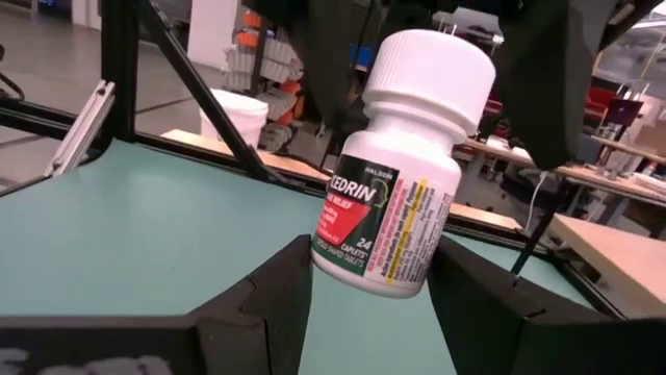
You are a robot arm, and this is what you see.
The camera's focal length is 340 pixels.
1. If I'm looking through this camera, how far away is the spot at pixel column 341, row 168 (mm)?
93 mm.
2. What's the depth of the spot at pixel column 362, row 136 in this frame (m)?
0.09 m.
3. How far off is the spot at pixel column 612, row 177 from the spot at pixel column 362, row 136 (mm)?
3009 mm.
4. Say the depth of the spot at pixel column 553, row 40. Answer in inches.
4 in.
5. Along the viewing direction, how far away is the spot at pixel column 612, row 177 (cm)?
237 cm.
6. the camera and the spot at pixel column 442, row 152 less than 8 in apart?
Yes.
